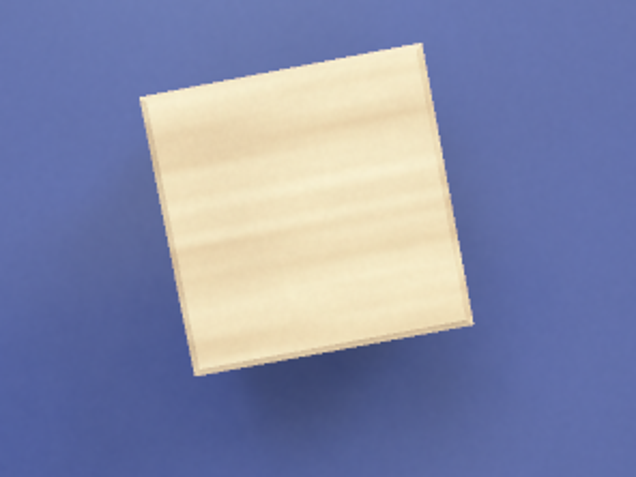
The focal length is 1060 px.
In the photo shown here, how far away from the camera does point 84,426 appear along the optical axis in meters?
0.23

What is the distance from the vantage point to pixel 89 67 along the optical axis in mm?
222

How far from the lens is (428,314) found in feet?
0.58

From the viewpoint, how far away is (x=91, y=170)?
22.4 centimetres

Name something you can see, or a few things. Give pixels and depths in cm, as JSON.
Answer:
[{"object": "cube", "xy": [308, 209], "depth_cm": 17.5}]

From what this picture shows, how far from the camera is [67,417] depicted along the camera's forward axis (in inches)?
8.96
